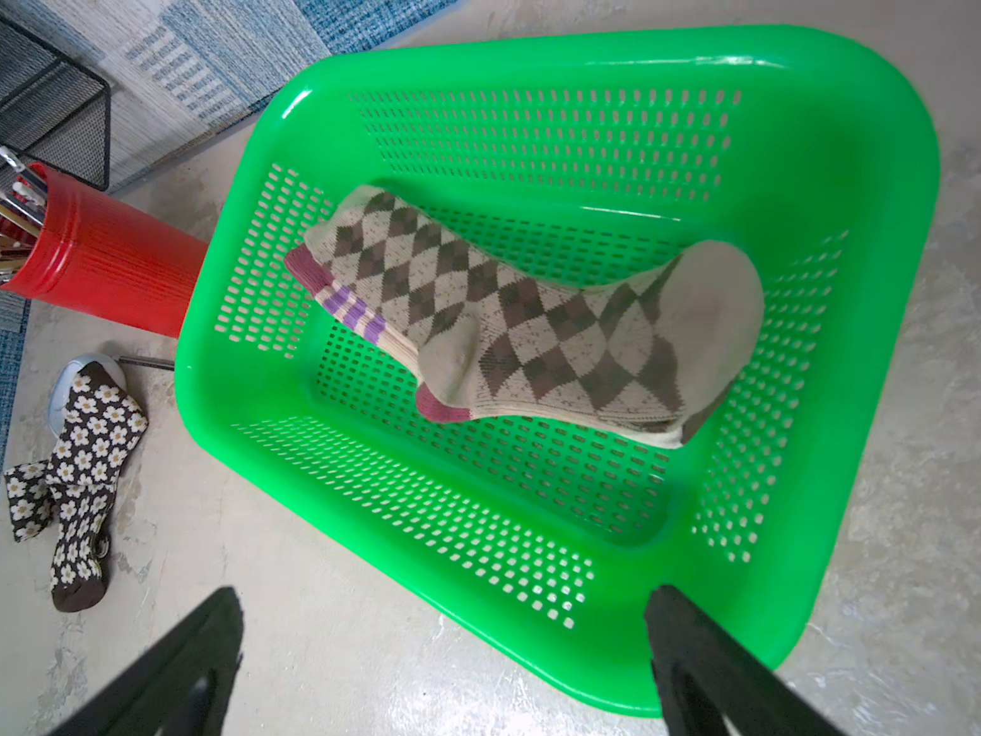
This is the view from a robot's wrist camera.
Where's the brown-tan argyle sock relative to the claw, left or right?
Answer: right
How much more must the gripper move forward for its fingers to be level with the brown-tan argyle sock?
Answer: about 0.171 m
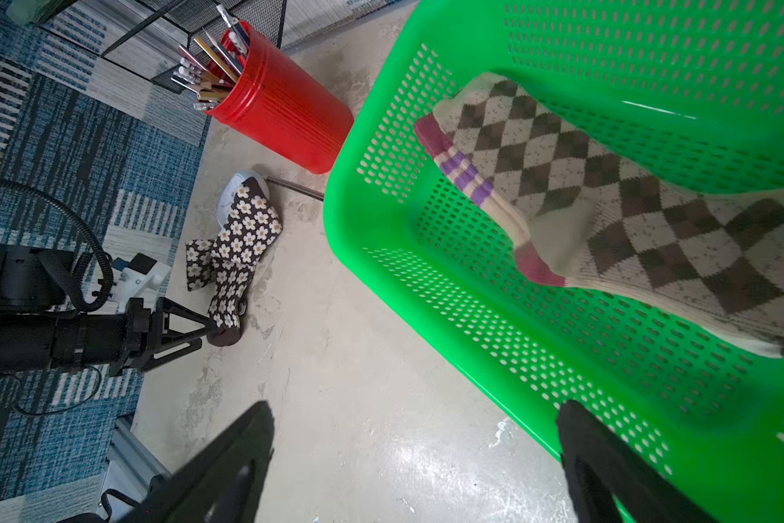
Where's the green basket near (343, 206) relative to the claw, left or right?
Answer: left
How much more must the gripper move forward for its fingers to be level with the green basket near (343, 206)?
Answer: about 0.214 m
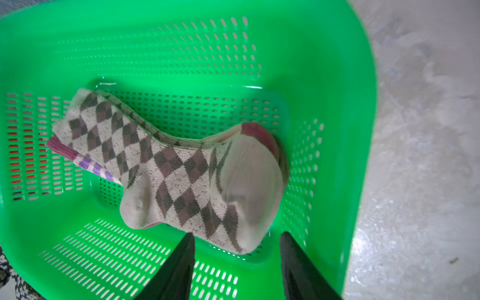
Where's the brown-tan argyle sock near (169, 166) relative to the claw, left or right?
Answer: left
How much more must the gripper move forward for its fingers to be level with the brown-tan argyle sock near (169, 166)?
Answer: about 0.083 m
